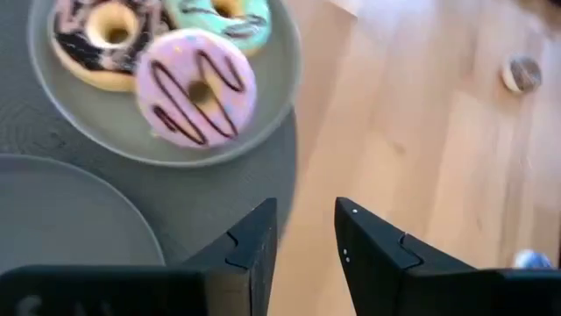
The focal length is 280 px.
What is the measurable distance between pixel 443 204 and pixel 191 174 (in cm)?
24.7

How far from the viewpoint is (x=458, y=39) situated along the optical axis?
0.339 m

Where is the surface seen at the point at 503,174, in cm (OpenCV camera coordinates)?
(25.1, 1.5, 31.9)

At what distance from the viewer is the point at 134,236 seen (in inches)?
7.86

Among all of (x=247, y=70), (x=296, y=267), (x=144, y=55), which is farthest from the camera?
(x=296, y=267)

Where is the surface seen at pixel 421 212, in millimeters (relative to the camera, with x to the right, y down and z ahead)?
(136, 51, 279)

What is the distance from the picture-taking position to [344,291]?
0.243m

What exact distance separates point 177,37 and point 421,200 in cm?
25.8

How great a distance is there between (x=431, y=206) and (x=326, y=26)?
0.211 metres

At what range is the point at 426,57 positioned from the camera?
0.319 metres

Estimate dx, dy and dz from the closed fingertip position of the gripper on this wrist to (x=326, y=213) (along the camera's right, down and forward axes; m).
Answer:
(0.028, 0.027, 0.142)

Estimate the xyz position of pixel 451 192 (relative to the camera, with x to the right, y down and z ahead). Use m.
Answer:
(0.176, 0.033, 0.294)

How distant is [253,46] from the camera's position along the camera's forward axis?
0.233m

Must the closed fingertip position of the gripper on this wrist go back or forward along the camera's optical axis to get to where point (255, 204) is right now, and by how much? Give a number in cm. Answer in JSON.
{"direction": "forward", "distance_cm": 12.5}

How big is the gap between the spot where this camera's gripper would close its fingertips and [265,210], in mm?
24

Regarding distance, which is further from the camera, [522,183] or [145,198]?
[522,183]

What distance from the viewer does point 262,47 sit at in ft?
0.833

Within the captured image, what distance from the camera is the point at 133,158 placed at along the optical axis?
0.635ft

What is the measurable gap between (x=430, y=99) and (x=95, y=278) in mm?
342

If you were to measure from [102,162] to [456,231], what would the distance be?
1.074 feet

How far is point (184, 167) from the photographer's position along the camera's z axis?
0.736 feet

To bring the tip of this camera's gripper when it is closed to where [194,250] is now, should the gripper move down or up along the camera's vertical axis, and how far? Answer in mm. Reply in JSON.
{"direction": "down", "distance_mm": 49}

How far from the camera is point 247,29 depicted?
0.224 m

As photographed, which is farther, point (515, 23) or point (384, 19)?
point (515, 23)

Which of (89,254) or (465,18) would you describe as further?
(465,18)

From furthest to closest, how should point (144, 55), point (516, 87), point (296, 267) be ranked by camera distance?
point (516, 87) → point (296, 267) → point (144, 55)

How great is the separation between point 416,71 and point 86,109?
315mm
